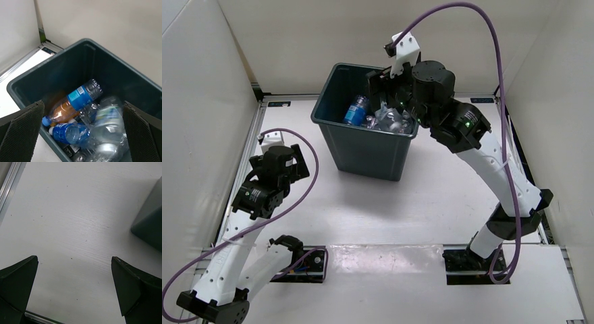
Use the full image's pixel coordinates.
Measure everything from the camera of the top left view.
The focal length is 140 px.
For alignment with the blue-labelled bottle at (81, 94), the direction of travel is left.
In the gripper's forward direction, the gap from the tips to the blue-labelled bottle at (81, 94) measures 18 centimeters.
